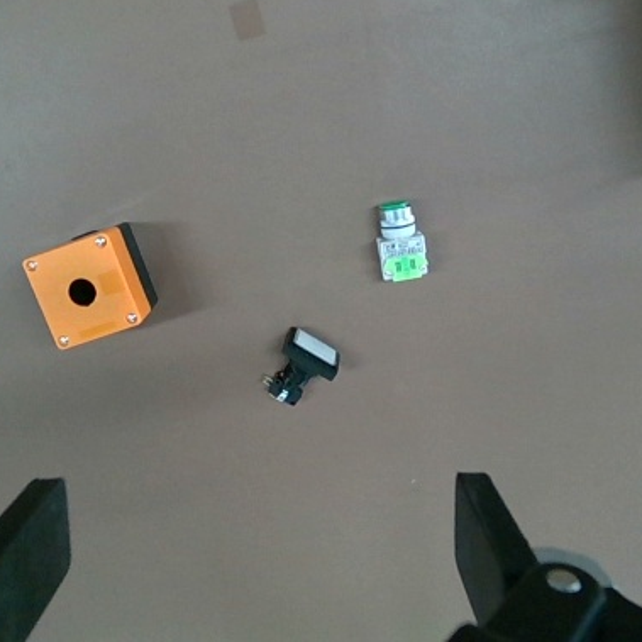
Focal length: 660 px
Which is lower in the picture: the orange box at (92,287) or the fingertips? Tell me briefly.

The fingertips are lower in the picture.

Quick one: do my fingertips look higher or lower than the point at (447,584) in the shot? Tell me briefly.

In the shot, the fingertips appear higher than the point at (447,584).

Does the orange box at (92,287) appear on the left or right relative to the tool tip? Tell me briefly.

Left, as far as I can tell.

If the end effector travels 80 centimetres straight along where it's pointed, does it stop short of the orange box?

No.

